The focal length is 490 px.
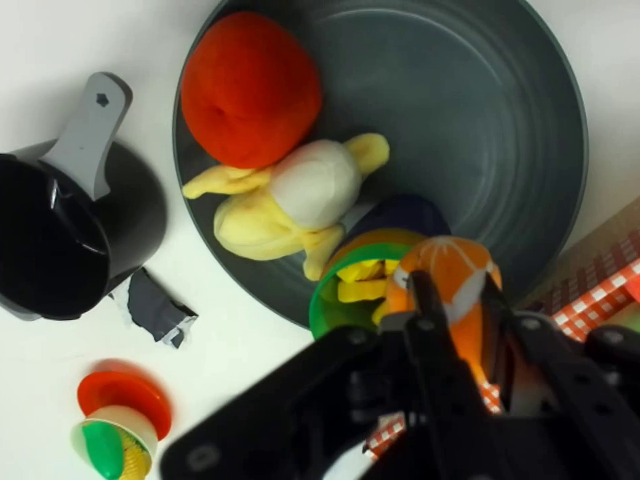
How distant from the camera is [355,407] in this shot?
121 mm

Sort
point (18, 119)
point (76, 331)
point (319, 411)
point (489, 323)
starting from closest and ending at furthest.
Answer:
1. point (319, 411)
2. point (489, 323)
3. point (18, 119)
4. point (76, 331)

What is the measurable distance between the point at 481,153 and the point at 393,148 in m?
0.056

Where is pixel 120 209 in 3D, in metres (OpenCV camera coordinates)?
(-0.130, -0.020, 0.332)

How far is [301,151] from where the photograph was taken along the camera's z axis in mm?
282

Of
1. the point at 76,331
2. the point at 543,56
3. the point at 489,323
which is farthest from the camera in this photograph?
the point at 76,331

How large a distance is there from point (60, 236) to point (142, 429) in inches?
7.56

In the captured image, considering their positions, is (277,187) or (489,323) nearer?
(489,323)

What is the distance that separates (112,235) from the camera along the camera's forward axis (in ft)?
1.049

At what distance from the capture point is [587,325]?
325mm

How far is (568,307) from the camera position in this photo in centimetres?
22.9

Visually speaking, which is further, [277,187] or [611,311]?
[611,311]

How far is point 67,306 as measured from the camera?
0.359 meters

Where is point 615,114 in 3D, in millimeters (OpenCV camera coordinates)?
(173, -74, 274)

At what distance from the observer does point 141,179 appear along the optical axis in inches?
14.33

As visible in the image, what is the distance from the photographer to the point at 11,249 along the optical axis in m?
0.373

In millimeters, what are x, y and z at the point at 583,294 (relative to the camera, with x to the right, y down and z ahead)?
(127, 26, 226)

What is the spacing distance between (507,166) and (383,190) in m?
0.081

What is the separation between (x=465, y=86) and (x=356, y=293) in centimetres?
14.0

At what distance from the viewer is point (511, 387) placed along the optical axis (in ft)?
0.400

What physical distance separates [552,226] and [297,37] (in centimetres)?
19.3

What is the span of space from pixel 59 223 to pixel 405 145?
282 millimetres

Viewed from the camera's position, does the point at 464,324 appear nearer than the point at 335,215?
Yes
